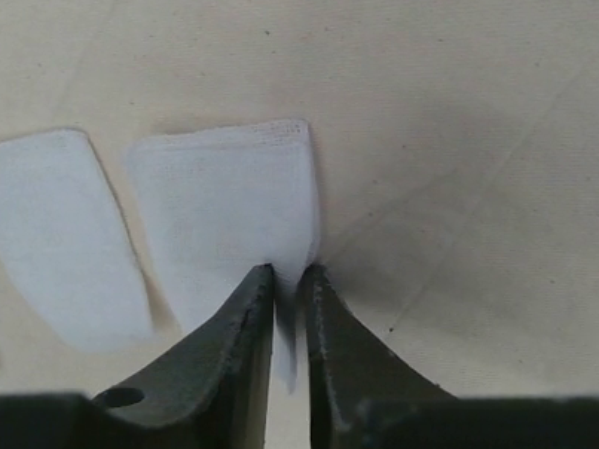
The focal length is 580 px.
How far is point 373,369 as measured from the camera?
85 mm

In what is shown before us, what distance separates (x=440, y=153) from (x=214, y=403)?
7.2 centimetres

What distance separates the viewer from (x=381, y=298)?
14.4cm

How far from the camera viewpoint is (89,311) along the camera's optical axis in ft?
0.619

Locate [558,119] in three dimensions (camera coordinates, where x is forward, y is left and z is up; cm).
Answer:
(10.7, -4.9, 2.0)

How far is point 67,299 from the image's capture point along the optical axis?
0.190 metres

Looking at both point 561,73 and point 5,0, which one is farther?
point 5,0

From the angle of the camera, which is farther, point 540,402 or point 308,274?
point 308,274

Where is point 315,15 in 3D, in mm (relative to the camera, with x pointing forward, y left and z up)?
(115, -3, 42)

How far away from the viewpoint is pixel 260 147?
0.135m

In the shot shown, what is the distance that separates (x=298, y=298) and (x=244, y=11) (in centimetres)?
7.2

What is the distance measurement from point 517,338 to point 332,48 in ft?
0.257

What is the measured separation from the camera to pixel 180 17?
0.416 ft

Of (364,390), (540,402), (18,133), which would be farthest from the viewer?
(18,133)

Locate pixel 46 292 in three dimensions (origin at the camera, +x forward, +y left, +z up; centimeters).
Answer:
(19.2, 8.1, -2.2)

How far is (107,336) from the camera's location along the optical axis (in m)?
0.192

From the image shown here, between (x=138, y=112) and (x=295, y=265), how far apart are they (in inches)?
2.15

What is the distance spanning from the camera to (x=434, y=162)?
12.1 cm

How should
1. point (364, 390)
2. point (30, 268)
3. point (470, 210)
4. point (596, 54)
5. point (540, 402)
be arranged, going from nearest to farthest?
point (540, 402) < point (364, 390) < point (596, 54) < point (470, 210) < point (30, 268)

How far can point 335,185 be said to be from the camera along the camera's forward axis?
133 millimetres

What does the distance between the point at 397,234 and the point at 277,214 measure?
0.030 metres

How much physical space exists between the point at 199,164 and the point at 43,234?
2.56 inches

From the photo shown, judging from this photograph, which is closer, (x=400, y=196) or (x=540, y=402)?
(x=540, y=402)
